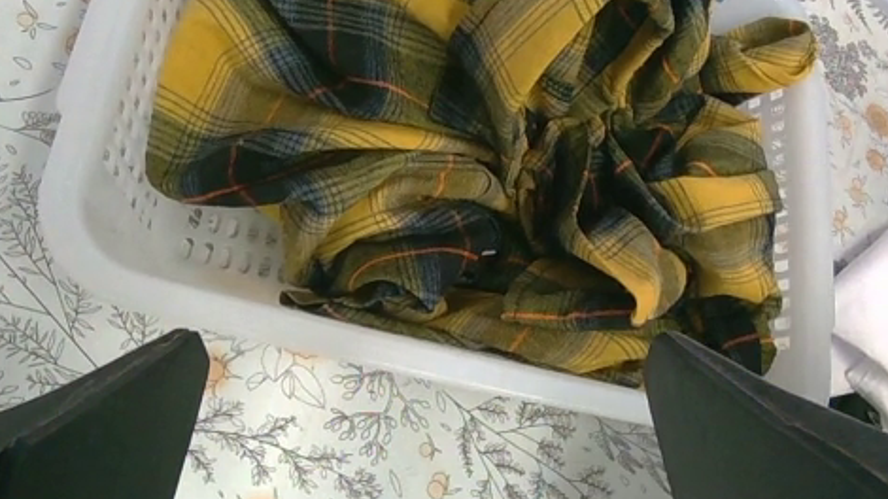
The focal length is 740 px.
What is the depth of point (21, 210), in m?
0.330
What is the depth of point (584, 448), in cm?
40.6
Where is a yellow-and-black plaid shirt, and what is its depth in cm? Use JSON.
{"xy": [350, 53], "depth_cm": 30.3}
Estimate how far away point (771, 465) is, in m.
0.096
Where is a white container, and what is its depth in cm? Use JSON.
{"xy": [195, 267], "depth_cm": 35.2}
